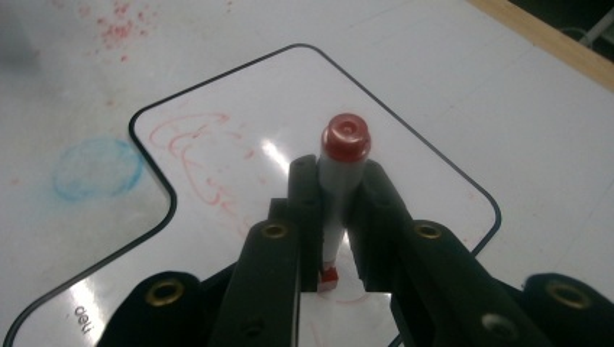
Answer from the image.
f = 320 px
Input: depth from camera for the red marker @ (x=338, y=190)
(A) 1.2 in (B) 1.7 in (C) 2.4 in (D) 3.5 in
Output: D
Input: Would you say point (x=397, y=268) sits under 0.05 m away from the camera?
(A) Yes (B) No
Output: B
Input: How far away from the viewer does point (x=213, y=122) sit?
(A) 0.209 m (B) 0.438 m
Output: A
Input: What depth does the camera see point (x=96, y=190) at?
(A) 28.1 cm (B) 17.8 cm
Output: B
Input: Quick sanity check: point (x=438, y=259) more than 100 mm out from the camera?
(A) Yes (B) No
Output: B
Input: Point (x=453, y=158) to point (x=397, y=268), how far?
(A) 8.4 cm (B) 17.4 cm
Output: B
